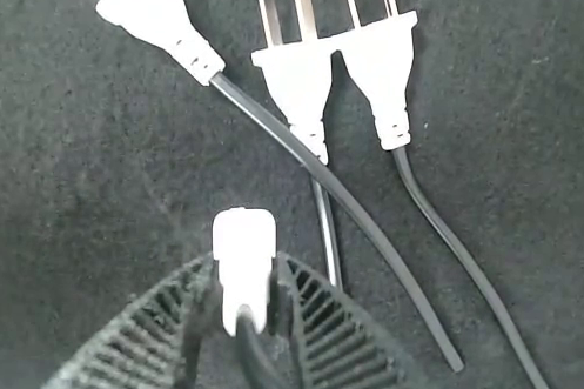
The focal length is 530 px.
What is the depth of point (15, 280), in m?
0.188
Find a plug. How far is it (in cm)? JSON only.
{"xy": [242, 242], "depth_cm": 12.5}
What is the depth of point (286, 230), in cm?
17.8
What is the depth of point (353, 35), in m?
0.159
